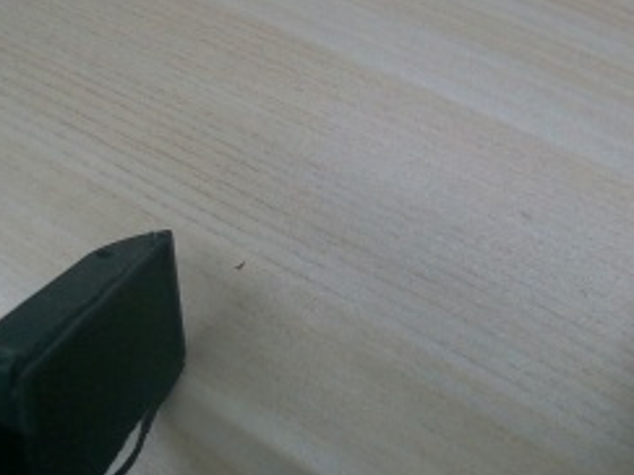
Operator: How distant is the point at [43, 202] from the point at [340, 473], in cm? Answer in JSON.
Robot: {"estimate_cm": 8.0}
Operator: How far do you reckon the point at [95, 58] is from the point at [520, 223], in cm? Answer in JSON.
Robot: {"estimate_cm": 10.4}
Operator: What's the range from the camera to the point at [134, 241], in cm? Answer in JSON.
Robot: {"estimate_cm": 8.2}
